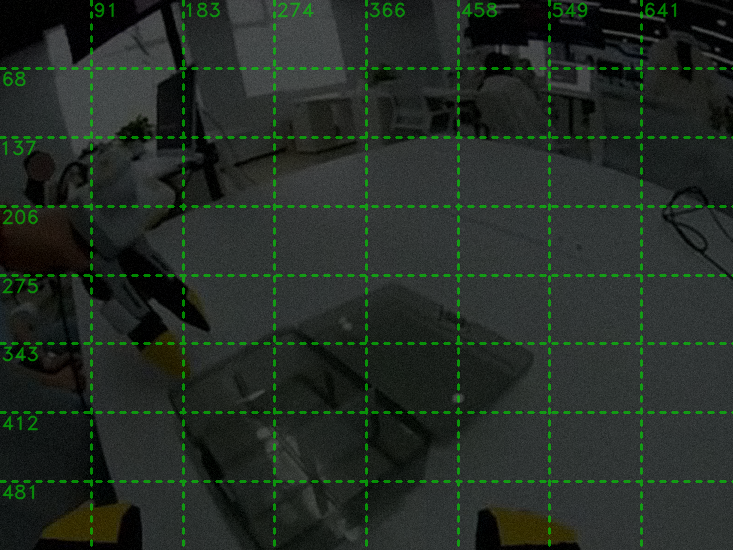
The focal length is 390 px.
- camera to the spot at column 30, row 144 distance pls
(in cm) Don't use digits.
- Three hundred eleven centimetres.
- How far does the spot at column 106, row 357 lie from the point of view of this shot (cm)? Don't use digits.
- Thirty-seven centimetres.
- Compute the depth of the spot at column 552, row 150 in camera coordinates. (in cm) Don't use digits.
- One hundred eighty-eight centimetres.
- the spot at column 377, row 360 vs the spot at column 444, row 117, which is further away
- The spot at column 444, row 117.
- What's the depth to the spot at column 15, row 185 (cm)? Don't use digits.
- Three hundred ten centimetres.
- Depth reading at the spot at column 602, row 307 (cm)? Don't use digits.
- Thirty-seven centimetres.
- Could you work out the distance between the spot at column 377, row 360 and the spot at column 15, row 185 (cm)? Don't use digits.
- Five hundred four centimetres.
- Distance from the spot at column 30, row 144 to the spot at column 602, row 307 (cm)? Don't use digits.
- Five hundred sixteen centimetres.
